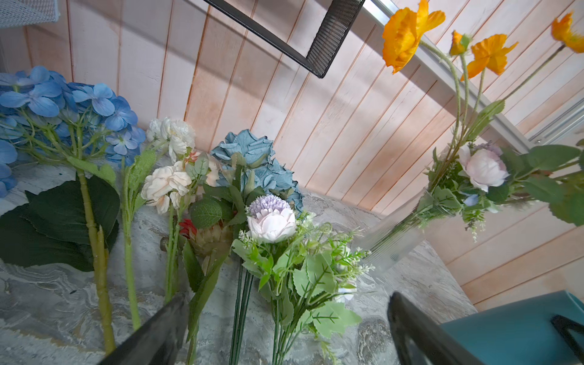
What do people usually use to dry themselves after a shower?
A towel

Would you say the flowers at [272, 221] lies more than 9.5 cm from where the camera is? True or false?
true

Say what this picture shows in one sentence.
Several flower stems and leafy sprigs lie on a grey marbled surface against a pale wood-plank wall, with more flowers in a vase to the right.

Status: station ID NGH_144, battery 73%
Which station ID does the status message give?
The station ID is NGH_144.

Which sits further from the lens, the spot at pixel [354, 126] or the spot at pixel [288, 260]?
spot at pixel [354, 126]

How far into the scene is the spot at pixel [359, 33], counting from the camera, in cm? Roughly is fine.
40

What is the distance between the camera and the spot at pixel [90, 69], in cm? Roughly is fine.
37

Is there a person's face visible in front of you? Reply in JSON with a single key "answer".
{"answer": "no"}

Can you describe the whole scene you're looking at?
A row of flowers in blue, cream and pale purple lies on a grey marble-patterned surface, with dark gripper fingertips at the bottom edge. On the right, a clear vase holds orange and pale pink flowers with green leaves, near a teal object. Behind everything is a wall of light pinkish wood planks, with part of a black mesh item at the top.

